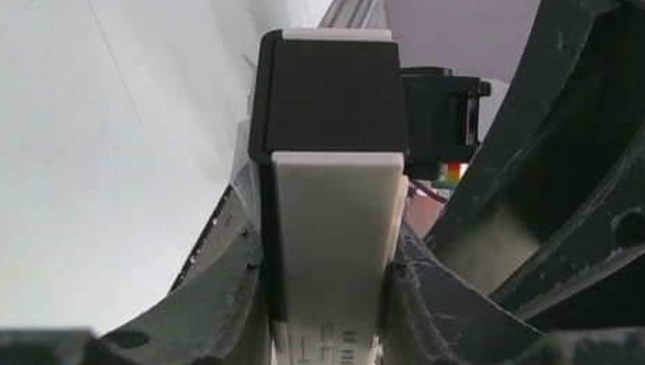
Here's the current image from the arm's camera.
Input: Estimate depth: the spot at [217, 100]. (Unit: centimetres) Round it. Number only.
Output: 40
Input: Estimate depth: the spot at [461, 254]. (Unit: centimetres) Round it. Number only.
Output: 18
Input: Estimate depth: the spot at [173, 166]. (Unit: centimetres) Round it. Number only.
Output: 35
Input: Estimate depth: the spot at [209, 360]. (Unit: centimetres) Round it. Number only.
Output: 6
Input: Estimate depth: the spot at [393, 288]. (Unit: centimetres) Round it. Number only.
Output: 10
Input: Estimate depth: the spot at [454, 258]. (Unit: centimetres) Round it. Number only.
Output: 18
Input: how far away is the spot at [552, 27] from the camera in this shot
(Unit: centimetres) Round it. Number only.
Output: 17
